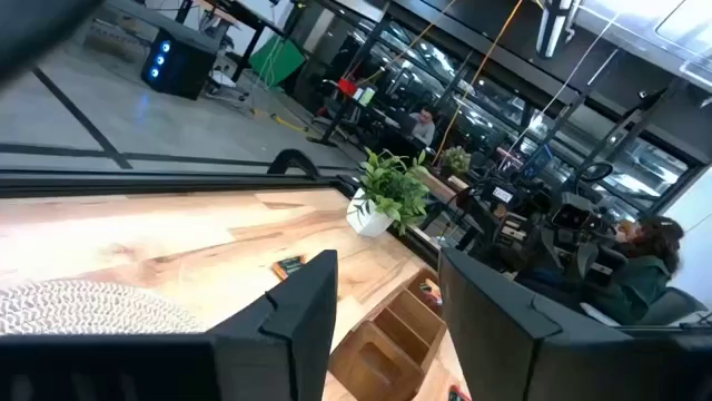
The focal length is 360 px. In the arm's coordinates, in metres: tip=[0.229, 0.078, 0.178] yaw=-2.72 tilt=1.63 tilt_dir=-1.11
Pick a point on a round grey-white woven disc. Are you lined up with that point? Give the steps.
Round grey-white woven disc: at (62, 306)
Spot straight below the gripper: below the picture
Gap right in the picture ≈ -0.124 m
Gap up in the picture ≈ 0.106 m
Picture right, in the arm's axes = (cos(yaw), sin(yaw)) = (cos(-2.72), sin(-2.72)) = (-0.912, -0.409)
Picture up, in the arm's axes = (-sin(yaw), cos(yaw)) = (0.409, -0.912)
Move = gap right · picture right + gap up · picture up = -0.124 · (-0.912, -0.409) + 0.106 · (0.409, -0.912) = (0.156, -0.046) m
New position = tip + move = (0.229, 0.078) + (0.156, -0.046) = (0.385, 0.032) m
Distance to move = √(0.156² + (-0.046)²) = 0.163 m
Lined up (within 0.02 m)? 0.163 ≥ 0.02, so no
